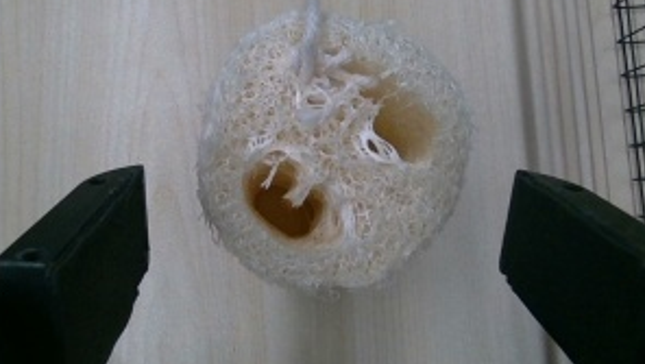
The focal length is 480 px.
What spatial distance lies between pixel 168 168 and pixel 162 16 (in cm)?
6.2

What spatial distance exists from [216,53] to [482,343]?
0.485 ft

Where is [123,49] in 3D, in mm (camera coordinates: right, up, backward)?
(-80, 53, -181)

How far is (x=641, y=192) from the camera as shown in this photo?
0.611 feet

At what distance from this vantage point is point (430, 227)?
0.105 metres

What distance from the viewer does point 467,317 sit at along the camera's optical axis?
181mm

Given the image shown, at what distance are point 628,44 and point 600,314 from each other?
152 millimetres

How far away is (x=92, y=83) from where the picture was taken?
0.589 ft

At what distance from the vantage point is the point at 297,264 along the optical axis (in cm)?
10.1

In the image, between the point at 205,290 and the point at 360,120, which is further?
the point at 205,290

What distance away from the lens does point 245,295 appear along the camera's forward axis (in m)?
0.178

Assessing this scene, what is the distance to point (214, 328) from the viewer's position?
6.95 inches

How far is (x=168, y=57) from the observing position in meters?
0.182

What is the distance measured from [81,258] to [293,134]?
0.047 m

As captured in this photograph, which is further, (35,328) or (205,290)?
(205,290)

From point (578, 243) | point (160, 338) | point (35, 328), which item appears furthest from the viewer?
point (160, 338)

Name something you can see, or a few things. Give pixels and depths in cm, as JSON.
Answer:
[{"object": "loofah", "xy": [334, 151], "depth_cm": 10.0}]

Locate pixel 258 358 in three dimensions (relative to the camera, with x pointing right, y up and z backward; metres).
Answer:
(-0.024, -0.065, -0.177)
